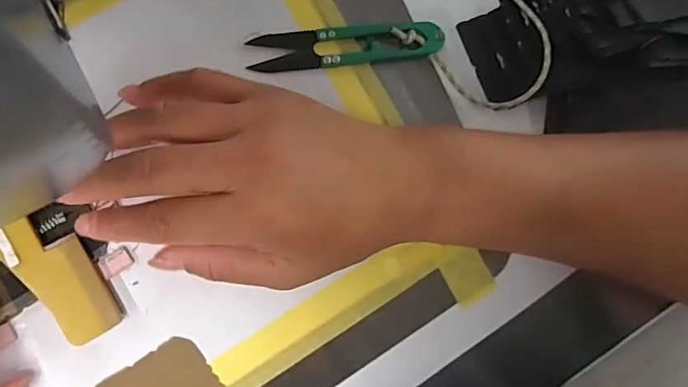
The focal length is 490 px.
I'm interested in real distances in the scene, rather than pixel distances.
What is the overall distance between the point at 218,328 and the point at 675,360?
268 millimetres

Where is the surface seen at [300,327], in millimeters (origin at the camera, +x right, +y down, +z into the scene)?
(-24, 69, 257)

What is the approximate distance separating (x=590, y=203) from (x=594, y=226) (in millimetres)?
11

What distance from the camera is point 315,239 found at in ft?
0.667

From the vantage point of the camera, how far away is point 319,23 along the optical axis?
0.264 m

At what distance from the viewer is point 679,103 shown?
302mm

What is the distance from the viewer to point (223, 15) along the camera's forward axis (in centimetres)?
25.1

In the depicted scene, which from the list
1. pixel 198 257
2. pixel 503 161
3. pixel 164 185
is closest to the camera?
pixel 164 185

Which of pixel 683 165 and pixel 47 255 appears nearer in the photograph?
pixel 47 255

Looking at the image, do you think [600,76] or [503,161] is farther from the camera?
[600,76]

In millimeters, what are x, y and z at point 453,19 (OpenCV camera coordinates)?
(61, -101, 289)

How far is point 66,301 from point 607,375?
0.301 metres

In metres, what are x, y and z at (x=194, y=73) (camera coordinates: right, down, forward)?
(-0.067, -0.054, 0.209)

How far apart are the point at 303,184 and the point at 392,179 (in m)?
0.045

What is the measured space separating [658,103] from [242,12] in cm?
23.0

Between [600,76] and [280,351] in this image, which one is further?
[600,76]

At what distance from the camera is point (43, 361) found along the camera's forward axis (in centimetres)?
22.2

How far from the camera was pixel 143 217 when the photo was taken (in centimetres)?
19.0

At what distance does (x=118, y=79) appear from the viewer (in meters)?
0.228

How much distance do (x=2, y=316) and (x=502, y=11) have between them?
0.310 metres

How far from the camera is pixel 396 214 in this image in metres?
0.223

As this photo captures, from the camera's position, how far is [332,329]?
26.2 centimetres

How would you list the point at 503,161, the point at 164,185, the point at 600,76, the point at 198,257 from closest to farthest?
the point at 164,185
the point at 198,257
the point at 503,161
the point at 600,76
